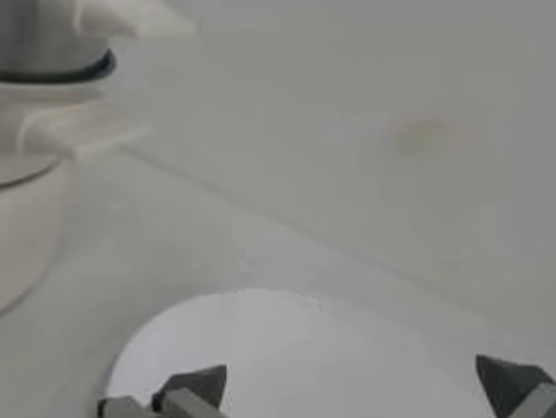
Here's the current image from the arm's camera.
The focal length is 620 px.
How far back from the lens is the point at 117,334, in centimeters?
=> 39.0
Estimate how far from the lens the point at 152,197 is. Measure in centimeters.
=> 60.2
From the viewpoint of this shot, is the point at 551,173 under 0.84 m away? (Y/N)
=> Y.
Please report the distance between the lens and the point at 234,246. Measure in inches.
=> 22.4
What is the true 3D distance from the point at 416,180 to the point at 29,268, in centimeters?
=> 40.3
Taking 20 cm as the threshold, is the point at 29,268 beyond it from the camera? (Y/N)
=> Y.
